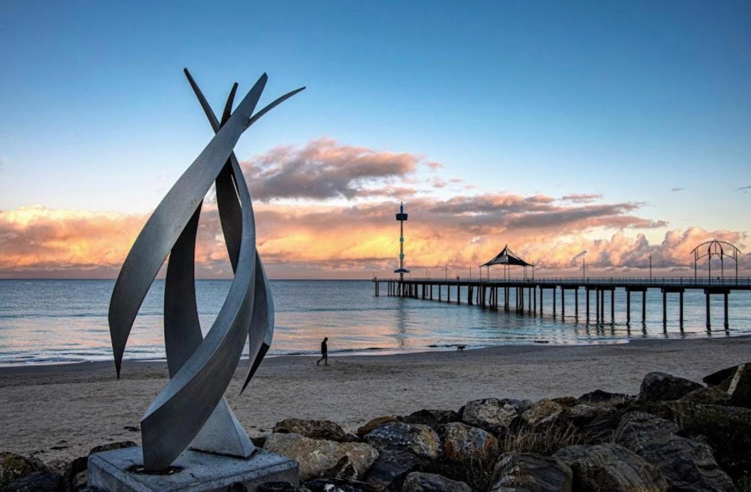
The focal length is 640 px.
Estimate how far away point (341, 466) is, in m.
6.87
